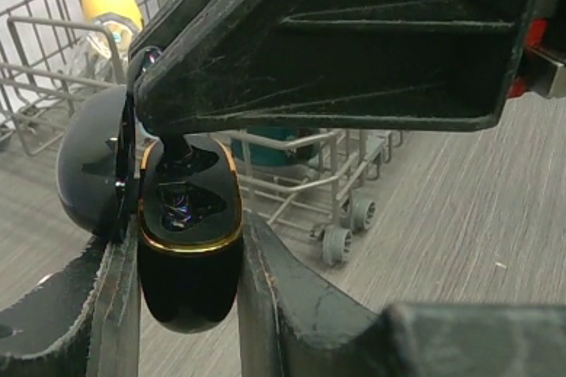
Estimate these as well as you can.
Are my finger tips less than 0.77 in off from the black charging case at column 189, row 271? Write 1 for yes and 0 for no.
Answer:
0
